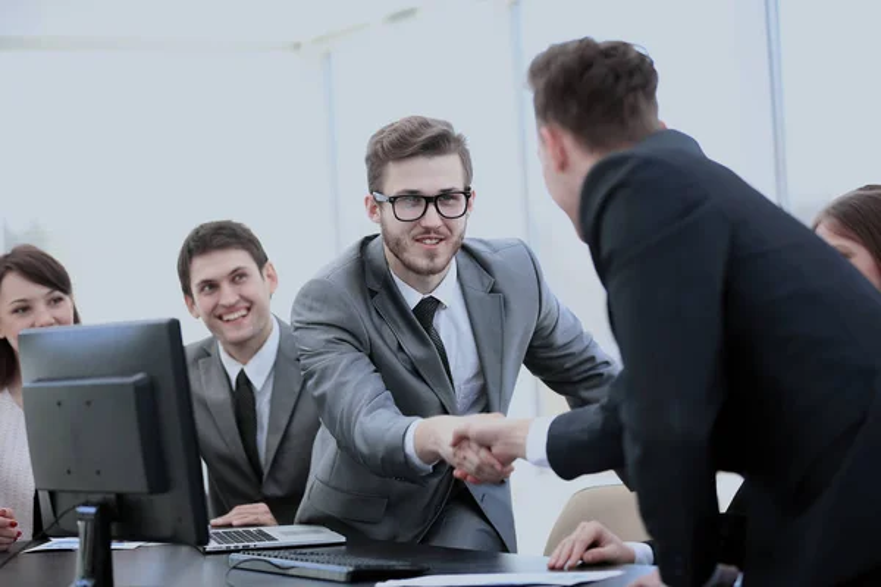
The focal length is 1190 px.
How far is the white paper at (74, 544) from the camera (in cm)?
319.5
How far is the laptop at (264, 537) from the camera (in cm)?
289.8
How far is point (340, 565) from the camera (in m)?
2.37
